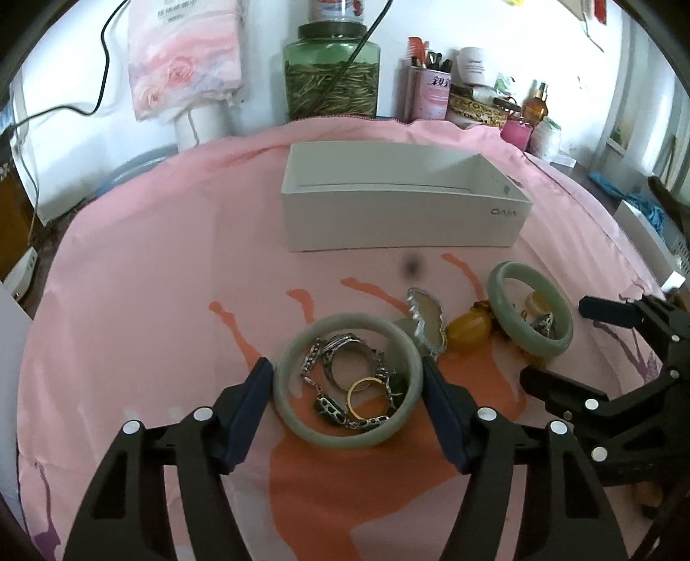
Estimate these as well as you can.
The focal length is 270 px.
How far from the camera would you say point (201,136) is?
Around 23.3 cm.
For my depth test, please say which of point (367,253) and point (453,93) is the farther object.
Point (453,93).
Check the photo: how much farther is point (175,305) than point (378,510)?
Around 6.2 cm.
Work out how far point (193,350) is from the camera's viewpoint.
Around 12.9 cm.
Please give distance of point (378,510) from point (367,253).
Around 15.2 cm.
Tell me the distance from the camera to point (311,473).
Around 9.5 cm.
What is the Euclidean distance between point (311,473) and point (193,350)?
Around 9.1 cm.
